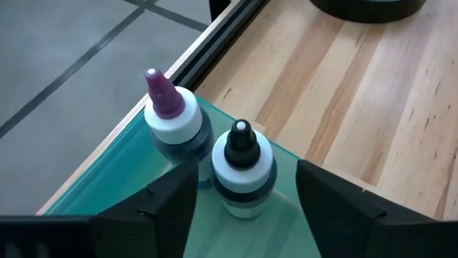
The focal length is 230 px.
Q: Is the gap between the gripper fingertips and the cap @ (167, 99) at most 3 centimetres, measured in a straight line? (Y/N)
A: N.
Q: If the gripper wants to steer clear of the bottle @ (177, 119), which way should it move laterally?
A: Right.
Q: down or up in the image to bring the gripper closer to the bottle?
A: Up.
